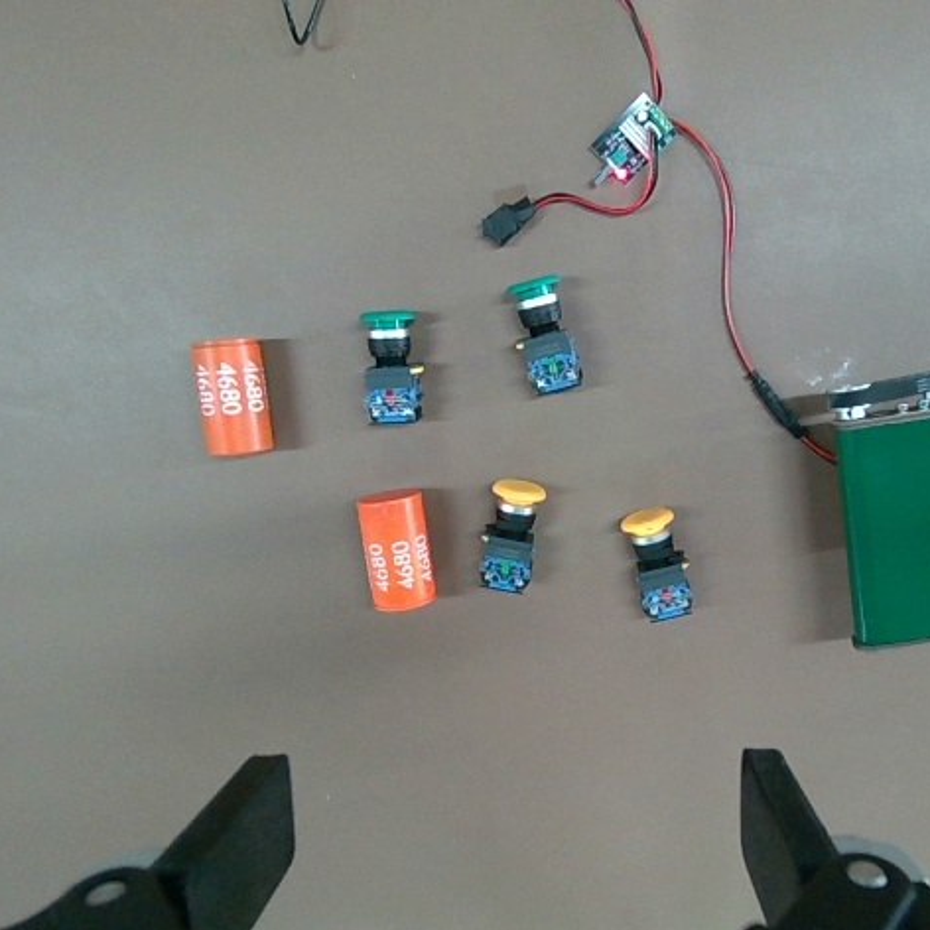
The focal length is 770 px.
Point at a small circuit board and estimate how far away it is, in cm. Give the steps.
Pixel: (645, 129)
Edges: (595, 177), (662, 110)
Apparent size = √((662 − 595)² + (177 − 110)²) = 95 px
Actual size ≈ 6.2 cm
Distance = focal length × actual size ÷ apparent size = 770 × 6.2 ÷ 95 = 50.3 cm
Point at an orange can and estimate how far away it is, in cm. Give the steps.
Pixel: (233, 398)
Edges: (225, 340), (239, 453)
Apparent size = √((239 − 225)² + (453 − 340)²) = 114 px
Actual size ≈ 7.8 cm
Distance = focal length × actual size ÷ apparent size = 770 × 7.8 ÷ 114 = 52.7 cm
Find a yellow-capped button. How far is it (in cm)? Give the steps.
Pixel: (645, 523)
Edges: (621, 522), (672, 522)
Apparent size = 672 − 621 = 51 px
Actual size ≈ 3.7 cm
Distance = focal length × actual size ÷ apparent size = 770 × 3.7 ÷ 51 = 55.9 cm
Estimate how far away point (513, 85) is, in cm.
52.1
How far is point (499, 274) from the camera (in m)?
0.546
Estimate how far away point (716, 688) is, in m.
0.598
